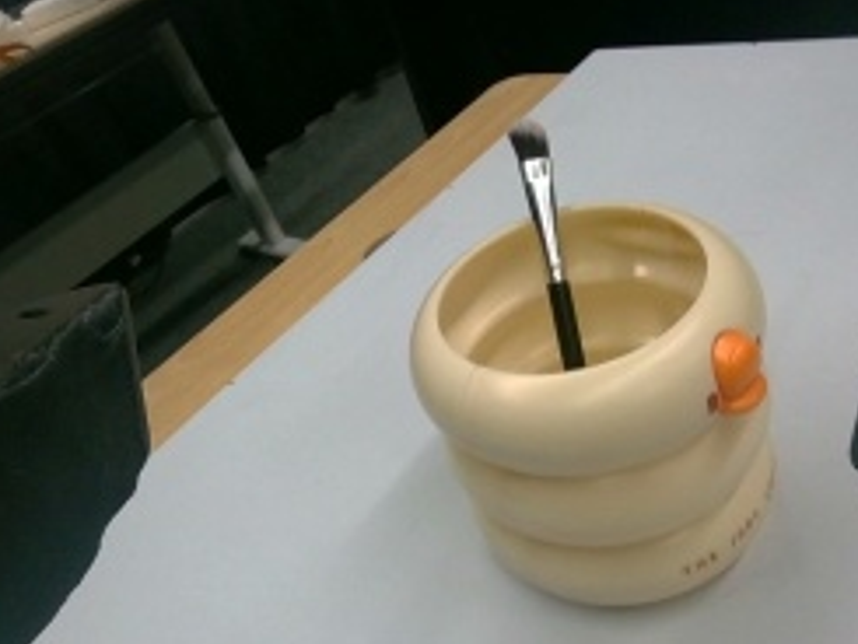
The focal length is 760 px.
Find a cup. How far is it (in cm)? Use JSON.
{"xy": [597, 411], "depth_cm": 18.9}
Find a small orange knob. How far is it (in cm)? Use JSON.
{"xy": [740, 372], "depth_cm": 18.6}
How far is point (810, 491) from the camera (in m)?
0.26
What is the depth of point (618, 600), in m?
0.23
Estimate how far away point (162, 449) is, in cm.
38.3
